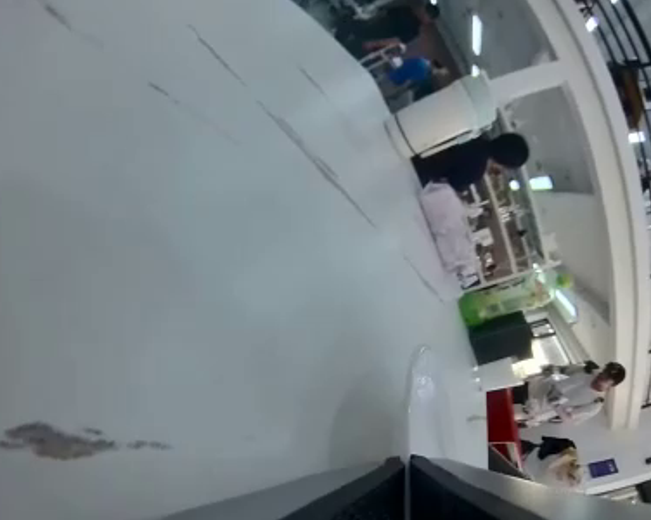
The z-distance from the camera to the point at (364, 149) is 29.7 centimetres.
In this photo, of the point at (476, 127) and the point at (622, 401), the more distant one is the point at (622, 401).
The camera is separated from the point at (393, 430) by 12.6 centimetres.
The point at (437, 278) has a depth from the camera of 38.2 centimetres.
